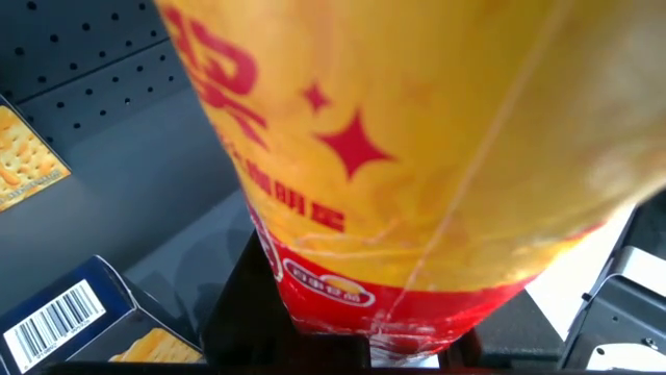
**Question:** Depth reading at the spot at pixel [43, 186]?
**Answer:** 0.330 meters

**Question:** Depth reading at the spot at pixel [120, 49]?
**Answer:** 0.357 meters

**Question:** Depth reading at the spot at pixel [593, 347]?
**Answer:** 0.427 meters

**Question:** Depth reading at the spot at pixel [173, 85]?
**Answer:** 0.427 meters

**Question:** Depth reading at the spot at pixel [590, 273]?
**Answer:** 0.508 meters

